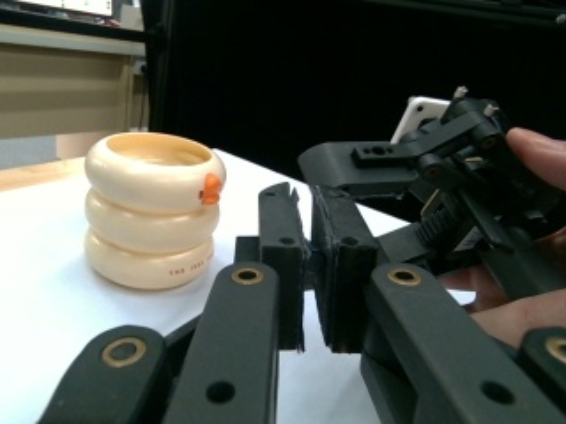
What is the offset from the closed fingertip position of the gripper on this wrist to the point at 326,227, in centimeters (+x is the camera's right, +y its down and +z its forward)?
(0.7, -0.4, -2.1)

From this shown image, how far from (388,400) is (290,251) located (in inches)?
1.35

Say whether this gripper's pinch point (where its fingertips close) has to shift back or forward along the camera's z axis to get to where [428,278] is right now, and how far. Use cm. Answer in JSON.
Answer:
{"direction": "back", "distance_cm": 3.8}

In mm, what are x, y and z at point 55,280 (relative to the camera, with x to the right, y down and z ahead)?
(-168, 50, 274)

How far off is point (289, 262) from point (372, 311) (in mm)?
20

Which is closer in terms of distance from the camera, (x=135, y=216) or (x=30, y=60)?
(x=135, y=216)

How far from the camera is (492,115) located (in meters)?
0.194

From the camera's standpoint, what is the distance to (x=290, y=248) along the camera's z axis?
0.084 meters

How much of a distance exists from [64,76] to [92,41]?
0.736 feet

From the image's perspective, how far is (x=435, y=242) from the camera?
0.681 feet

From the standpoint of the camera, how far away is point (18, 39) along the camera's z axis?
4.118ft

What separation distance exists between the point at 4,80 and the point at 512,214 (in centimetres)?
165.1

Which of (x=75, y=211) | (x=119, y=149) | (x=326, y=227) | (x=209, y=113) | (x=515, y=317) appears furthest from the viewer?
(x=209, y=113)

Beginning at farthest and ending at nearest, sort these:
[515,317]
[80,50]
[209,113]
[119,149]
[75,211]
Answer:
[80,50] > [209,113] > [75,211] > [119,149] > [515,317]

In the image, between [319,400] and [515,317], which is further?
[319,400]

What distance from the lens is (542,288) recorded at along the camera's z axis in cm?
16.8

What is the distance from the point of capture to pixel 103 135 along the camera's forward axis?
1729 millimetres

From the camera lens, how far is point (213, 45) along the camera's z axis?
49.68 inches

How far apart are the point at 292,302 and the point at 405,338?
3.0 cm

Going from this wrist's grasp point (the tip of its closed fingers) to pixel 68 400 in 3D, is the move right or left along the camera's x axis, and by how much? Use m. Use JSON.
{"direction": "left", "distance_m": 0.032}

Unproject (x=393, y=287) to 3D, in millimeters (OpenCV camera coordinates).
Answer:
(21, 14, 73)

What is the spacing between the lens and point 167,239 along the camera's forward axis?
0.873ft

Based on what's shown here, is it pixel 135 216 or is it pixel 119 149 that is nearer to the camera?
pixel 135 216

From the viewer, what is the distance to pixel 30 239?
1.019 ft

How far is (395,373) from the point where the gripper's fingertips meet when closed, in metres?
0.048

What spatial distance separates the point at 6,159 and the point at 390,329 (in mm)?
2105

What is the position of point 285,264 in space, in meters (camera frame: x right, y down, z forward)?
(0.000, 0.011, 0.085)
